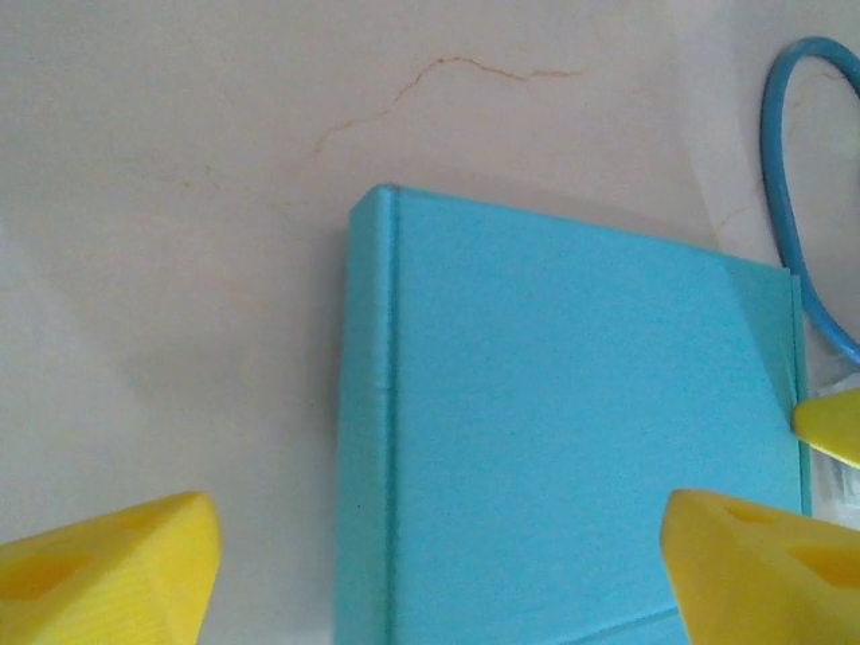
how far do the fingers have to go forward to get to the looped blue tube
(in inches) Reply in plain English. 10.8 inches.
Where do I need to move, side to side and up and down, to be pointing at the looped blue tube? (in inches) Reply in plain English. That's 9.2 inches to the right and 3.2 inches up.
